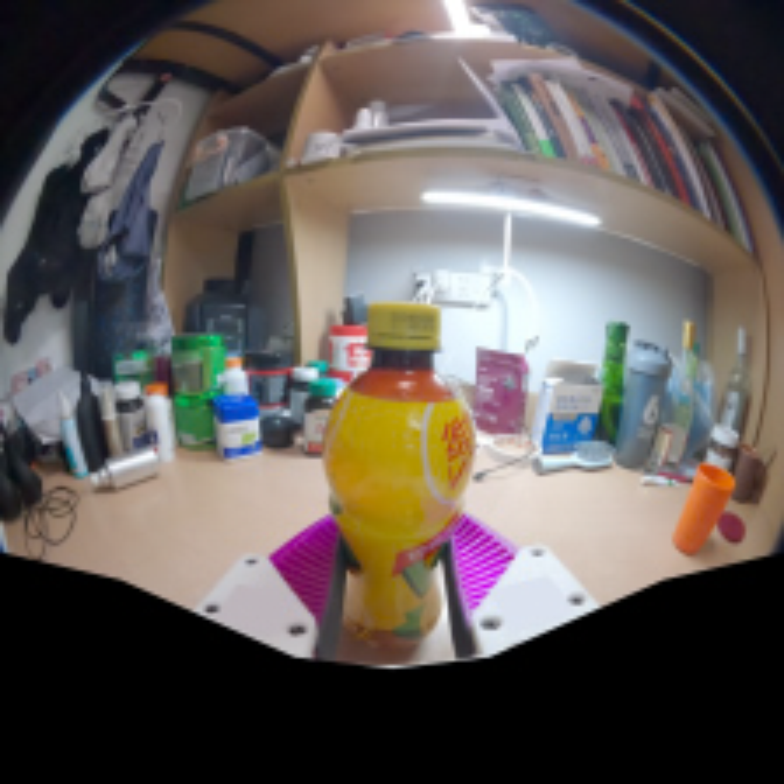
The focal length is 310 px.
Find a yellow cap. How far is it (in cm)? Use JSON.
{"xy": [390, 323], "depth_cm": 9.2}
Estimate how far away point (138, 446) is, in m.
0.313
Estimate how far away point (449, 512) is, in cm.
9.6
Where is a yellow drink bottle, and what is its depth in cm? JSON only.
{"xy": [397, 442], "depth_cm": 8.5}
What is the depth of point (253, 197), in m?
0.499
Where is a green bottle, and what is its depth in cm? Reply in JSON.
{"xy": [614, 365], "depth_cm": 46.2}
